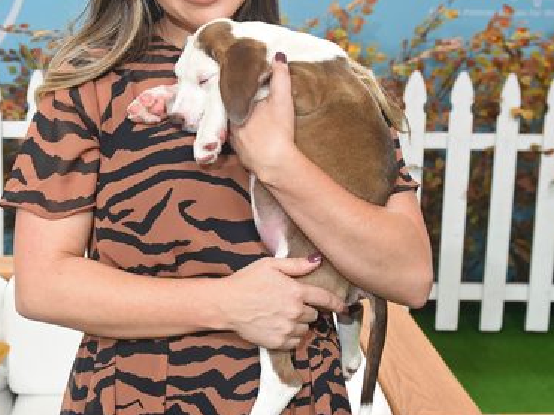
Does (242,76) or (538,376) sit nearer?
(242,76)

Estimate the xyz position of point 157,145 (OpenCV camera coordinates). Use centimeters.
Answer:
(-18, -10, 135)

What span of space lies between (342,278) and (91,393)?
430mm

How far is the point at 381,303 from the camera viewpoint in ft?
5.16

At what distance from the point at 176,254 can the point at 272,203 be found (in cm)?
16

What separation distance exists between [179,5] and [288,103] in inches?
10.4

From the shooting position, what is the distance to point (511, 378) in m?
4.12

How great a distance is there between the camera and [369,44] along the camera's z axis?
191 inches

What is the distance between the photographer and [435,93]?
4.83m

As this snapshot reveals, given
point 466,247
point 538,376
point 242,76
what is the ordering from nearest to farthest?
point 242,76
point 538,376
point 466,247

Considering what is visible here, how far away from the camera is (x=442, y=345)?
175 inches

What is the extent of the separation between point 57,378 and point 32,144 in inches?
62.0

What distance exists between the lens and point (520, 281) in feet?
17.3

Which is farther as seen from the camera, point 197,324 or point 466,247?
point 466,247

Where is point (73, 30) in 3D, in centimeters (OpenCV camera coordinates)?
(-36, -32, 155)

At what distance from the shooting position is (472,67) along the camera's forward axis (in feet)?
15.3

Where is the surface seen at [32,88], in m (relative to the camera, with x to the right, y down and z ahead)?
(-1.12, -0.54, 3.94)

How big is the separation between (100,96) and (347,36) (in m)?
3.44

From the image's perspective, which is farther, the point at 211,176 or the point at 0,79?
the point at 0,79

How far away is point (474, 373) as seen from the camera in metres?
4.14

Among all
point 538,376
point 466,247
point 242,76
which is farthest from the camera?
point 466,247

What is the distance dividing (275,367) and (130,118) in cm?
43

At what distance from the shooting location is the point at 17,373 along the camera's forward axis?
274cm
